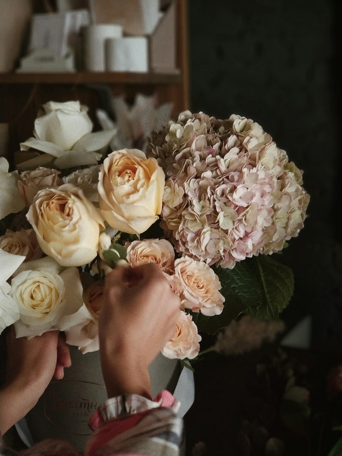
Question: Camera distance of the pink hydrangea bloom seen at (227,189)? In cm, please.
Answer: Approx. 81.6 centimetres.

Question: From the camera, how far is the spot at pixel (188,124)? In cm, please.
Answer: Approx. 86.0 centimetres.

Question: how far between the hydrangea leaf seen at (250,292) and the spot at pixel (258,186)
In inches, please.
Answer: Approx. 5.4 inches.

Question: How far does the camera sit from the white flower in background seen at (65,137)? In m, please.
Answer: Approx. 0.905 metres.

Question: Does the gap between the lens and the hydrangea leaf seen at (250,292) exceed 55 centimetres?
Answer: Yes.

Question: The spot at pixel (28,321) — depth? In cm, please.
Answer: Approx. 78.8 centimetres.

